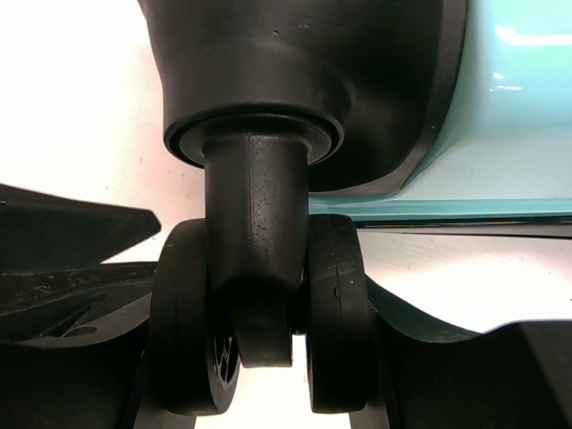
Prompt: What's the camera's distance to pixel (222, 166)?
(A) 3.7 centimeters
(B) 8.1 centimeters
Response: B

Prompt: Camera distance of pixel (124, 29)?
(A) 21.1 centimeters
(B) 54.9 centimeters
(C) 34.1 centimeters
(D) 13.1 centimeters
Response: C

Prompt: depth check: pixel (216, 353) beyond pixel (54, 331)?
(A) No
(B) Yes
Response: A

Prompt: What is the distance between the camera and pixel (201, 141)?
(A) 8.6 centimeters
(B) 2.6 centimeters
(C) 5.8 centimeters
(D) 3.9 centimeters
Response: A

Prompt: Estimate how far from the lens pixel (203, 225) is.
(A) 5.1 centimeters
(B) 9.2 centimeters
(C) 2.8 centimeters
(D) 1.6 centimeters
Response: B

